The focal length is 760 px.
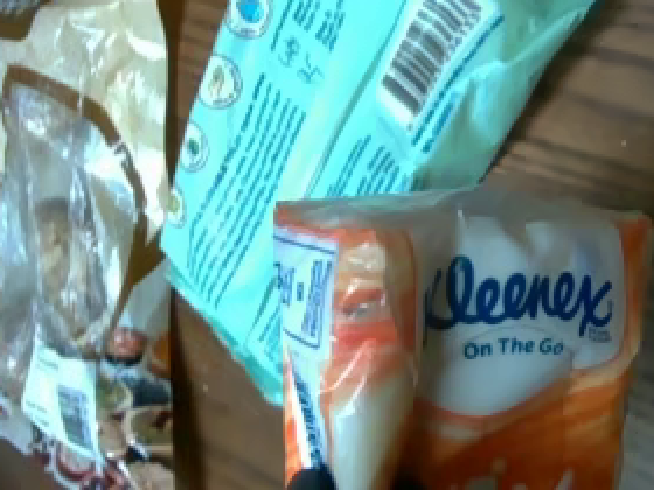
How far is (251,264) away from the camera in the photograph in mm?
188

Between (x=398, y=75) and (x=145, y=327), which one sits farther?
(x=145, y=327)

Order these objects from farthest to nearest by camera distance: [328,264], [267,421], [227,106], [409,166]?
[267,421]
[227,106]
[409,166]
[328,264]

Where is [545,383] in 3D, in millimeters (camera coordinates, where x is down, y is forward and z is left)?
(18, 94, -28)

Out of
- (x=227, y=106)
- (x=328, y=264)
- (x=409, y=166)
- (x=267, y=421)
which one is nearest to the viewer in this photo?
(x=328, y=264)

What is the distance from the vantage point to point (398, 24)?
14.5cm

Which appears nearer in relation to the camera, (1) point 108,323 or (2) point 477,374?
(2) point 477,374

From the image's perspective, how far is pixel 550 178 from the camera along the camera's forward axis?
15.0cm

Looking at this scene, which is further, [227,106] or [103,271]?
[103,271]

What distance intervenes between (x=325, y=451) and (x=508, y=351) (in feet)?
0.08

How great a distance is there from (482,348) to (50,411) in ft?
0.75

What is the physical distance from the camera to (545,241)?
9.2 cm

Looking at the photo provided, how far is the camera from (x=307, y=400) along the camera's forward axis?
8.9 centimetres

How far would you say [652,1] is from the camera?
5.06 inches

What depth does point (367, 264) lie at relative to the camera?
3.32 inches

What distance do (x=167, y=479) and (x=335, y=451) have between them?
0.633 feet

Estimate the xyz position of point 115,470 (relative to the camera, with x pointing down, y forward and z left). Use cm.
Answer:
(7.7, 26.5, 7.2)

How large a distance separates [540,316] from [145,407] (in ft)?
0.63

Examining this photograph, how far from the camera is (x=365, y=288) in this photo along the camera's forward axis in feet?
0.28

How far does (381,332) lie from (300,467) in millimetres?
21

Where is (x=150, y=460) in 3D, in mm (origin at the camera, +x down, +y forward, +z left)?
(73, 259, 59)

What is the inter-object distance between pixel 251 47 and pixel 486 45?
0.06 m

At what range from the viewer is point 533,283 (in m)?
0.09
